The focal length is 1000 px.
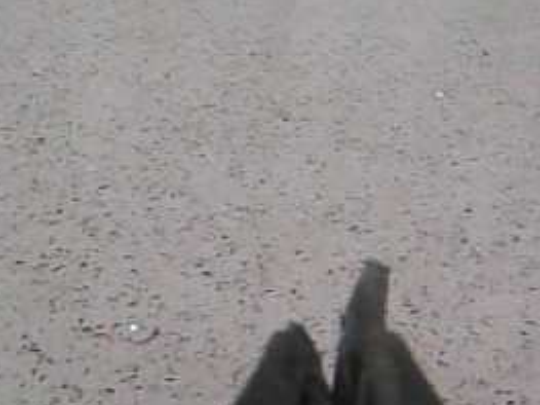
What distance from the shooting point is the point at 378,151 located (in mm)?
349

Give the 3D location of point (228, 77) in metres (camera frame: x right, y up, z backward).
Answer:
(-0.016, 0.050, -0.399)

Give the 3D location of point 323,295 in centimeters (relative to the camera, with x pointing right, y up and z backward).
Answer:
(1.4, -2.5, -26.9)

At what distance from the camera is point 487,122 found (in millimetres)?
379

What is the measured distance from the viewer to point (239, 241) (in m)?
0.291

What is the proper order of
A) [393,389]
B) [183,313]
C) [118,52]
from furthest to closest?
1. [118,52]
2. [183,313]
3. [393,389]

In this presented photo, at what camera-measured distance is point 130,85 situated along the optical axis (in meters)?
0.386

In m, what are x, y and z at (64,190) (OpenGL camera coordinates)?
(-0.062, 0.004, -0.311)

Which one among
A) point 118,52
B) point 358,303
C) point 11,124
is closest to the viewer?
point 358,303

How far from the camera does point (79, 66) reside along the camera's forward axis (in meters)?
0.399

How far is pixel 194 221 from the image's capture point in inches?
11.75

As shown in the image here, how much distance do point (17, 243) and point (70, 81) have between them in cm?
11.6

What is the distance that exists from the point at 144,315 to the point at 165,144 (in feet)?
0.322

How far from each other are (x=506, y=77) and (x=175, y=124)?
0.151 meters

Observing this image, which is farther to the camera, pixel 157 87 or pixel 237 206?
pixel 157 87

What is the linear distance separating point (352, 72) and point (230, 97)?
60 mm

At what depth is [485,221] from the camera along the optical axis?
12.20 inches

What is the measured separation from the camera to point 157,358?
242 mm

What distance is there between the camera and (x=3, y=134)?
0.340 metres

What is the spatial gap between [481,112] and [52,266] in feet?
0.615

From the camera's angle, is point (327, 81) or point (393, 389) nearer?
point (393, 389)

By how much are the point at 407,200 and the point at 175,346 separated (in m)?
0.104

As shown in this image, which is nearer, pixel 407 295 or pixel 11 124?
pixel 407 295
